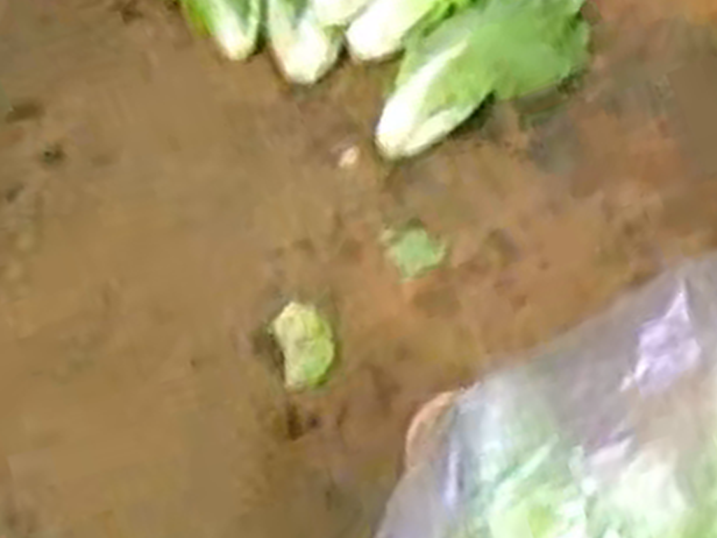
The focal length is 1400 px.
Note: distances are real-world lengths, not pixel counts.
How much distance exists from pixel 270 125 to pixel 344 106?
0.190ft

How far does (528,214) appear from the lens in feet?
3.435

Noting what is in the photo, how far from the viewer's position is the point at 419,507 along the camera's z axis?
0.542 m

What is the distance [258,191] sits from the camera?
1.041 meters

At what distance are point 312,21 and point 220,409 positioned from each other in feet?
1.018

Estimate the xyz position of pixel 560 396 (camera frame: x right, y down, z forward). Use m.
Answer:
(0.075, 0.048, 0.523)

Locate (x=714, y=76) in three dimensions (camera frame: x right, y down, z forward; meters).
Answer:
(0.286, -0.155, 1.094)

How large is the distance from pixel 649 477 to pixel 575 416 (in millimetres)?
43

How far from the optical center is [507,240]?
1.035 meters

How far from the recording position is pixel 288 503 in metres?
0.937

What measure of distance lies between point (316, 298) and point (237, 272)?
0.058 meters

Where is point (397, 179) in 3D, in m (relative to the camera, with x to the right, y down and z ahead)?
(0.029, -0.067, 1.045)

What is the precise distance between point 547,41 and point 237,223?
0.290 meters

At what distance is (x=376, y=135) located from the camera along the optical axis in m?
1.054

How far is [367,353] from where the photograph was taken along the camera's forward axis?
98.8 cm

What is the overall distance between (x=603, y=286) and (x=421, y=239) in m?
0.139

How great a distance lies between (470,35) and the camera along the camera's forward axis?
1.093 metres

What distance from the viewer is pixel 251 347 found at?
97.9cm
